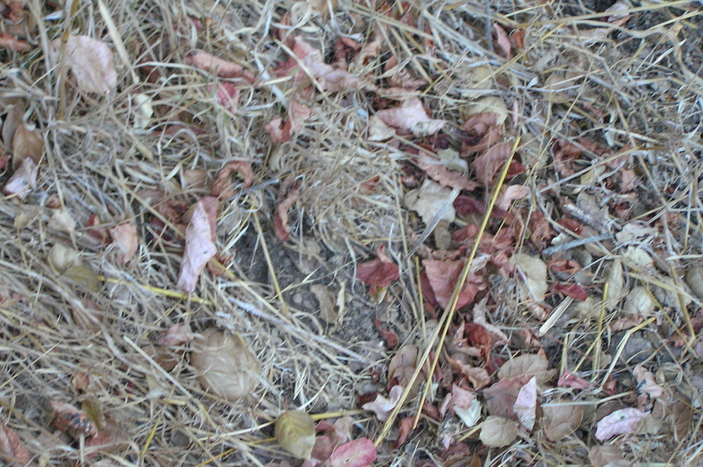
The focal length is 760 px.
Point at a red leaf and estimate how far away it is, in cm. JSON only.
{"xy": [378, 270], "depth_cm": 49.0}
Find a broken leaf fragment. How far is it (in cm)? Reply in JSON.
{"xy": [225, 364], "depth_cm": 46.4}
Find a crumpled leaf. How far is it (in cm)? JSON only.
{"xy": [198, 243], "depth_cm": 46.3}
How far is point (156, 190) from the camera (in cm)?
48.4
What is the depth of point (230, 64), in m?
0.493
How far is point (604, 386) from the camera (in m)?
0.494
